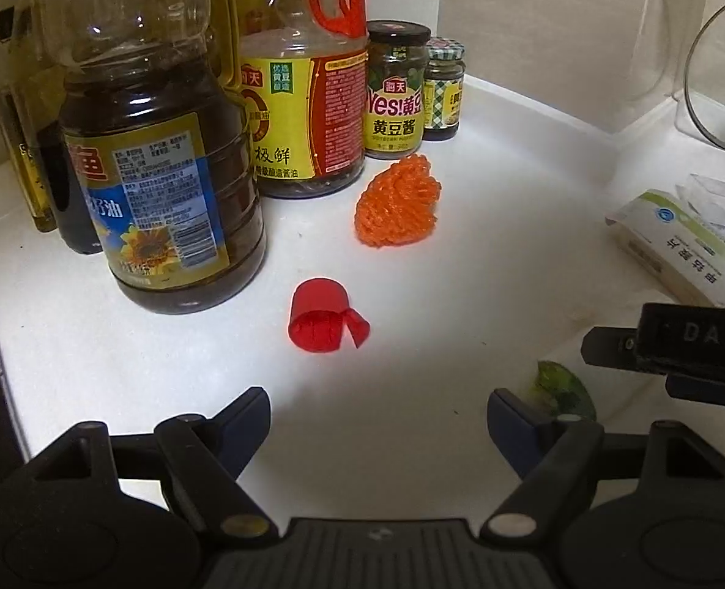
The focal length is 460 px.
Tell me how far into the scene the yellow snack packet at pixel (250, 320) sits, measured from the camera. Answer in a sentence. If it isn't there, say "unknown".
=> unknown
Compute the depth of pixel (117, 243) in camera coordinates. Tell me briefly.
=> Around 9.0 in.
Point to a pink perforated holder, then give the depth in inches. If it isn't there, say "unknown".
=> unknown
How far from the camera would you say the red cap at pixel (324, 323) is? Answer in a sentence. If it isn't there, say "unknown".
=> I'd say 9.9 in.
